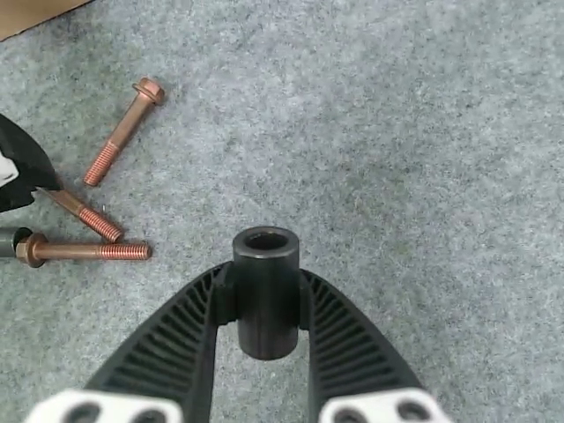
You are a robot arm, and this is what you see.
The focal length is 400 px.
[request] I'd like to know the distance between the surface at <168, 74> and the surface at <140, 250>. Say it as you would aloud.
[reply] Twelve centimetres
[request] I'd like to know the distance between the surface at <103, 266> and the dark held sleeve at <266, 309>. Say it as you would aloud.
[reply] Sixteen centimetres
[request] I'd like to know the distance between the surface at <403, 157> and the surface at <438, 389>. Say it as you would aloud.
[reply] Thirteen centimetres
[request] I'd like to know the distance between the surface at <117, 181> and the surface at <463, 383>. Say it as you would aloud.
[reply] Twenty-three centimetres
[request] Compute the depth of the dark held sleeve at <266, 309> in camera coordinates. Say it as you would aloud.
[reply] Twelve centimetres
